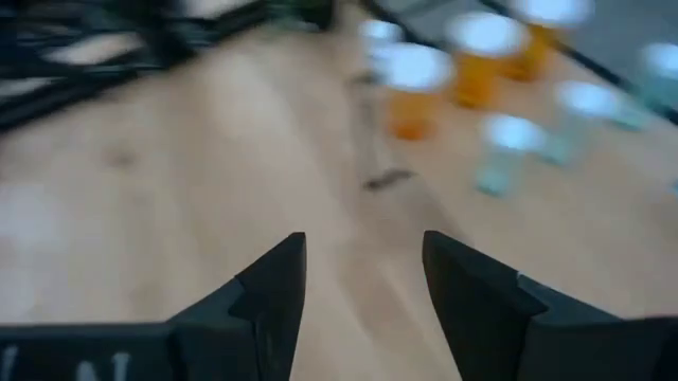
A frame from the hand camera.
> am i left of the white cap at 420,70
Yes.
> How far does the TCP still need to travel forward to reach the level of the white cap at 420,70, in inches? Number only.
6.5
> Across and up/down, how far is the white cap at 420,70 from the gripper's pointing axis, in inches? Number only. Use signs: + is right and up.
1.8, 1.9
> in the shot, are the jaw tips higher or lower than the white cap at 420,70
Lower.
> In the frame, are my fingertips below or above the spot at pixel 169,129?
Below.
